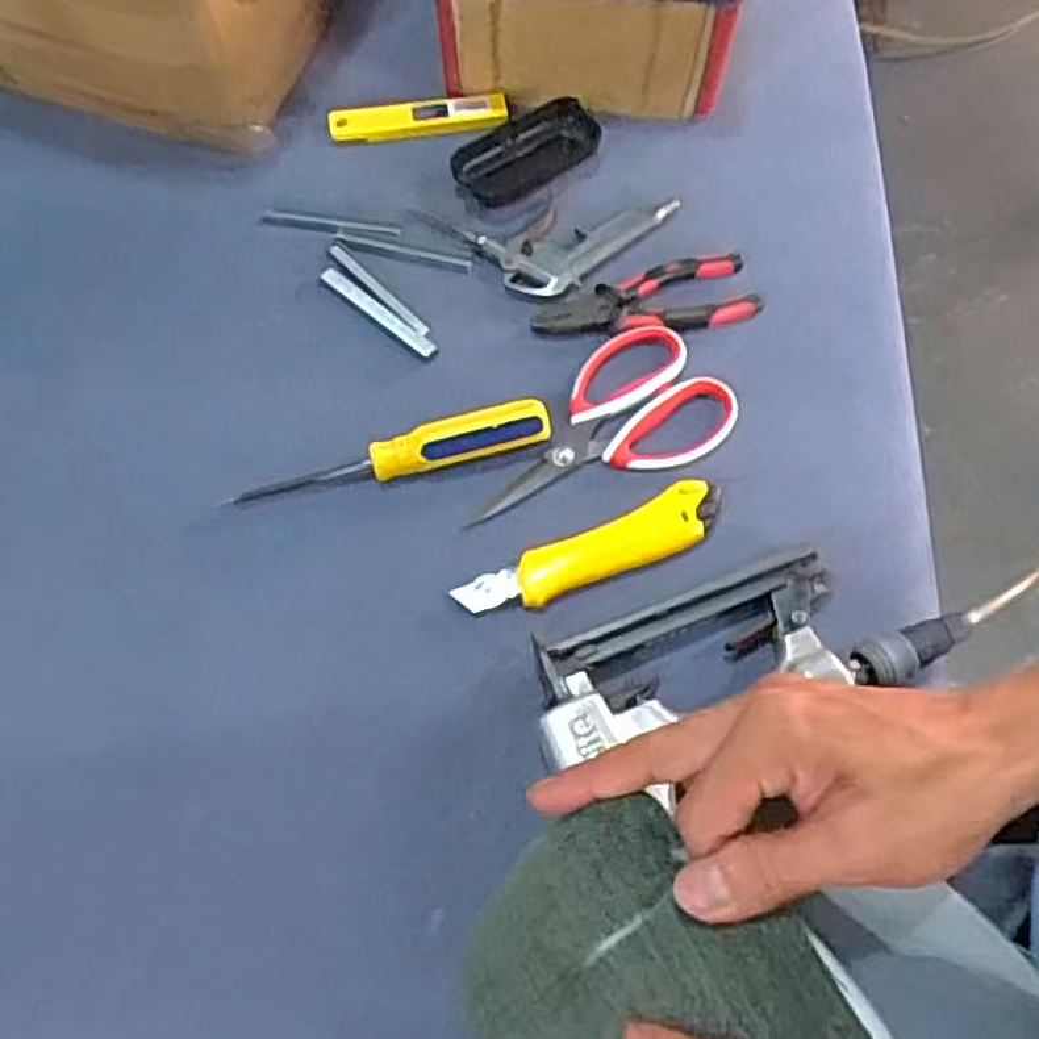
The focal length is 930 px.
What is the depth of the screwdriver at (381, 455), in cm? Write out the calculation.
Edge pixels: (227, 503), (552, 421)
Real size across the view ≈ 21.1 cm
Apparent size = √((552 − 227)² + (503 − 421)²) = 335 px
Depth = focal length × real size ÷ apparent size = 930 × 21.1 ÷ 335 = 58.6 cm
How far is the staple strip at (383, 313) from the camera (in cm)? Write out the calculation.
Edge pixels: (322, 271), (432, 356)
Real size across the view ≈ 9.6 cm
Apparent size = √((432 − 322)² + (356 − 271)²) = 139 px
Depth = focal length × real size ÷ apparent size = 930 × 9.6 ÷ 139 = 64.2 cm
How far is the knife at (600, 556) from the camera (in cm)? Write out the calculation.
Edge pixels: (467, 612), (719, 497)
Real size across the view ≈ 16.8 cm
Apparent size = √((719 − 467)² + (612 − 497)²) = 277 px
Depth = focal length × real size ÷ apparent size = 930 × 16.8 ÷ 277 = 56.4 cm
